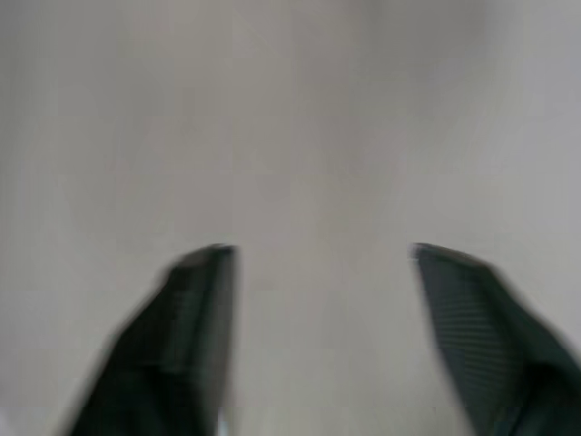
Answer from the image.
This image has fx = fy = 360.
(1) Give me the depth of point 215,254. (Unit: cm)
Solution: 8.2 cm, roughly.
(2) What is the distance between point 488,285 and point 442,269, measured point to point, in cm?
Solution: Best guess: 1.6 cm.
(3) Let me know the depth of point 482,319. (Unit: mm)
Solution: Around 69 mm.
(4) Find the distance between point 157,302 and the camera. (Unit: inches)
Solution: Its depth is about 2.5 in.
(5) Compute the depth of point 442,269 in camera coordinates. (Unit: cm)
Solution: That's 8.6 cm.
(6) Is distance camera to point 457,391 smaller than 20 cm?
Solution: Yep.
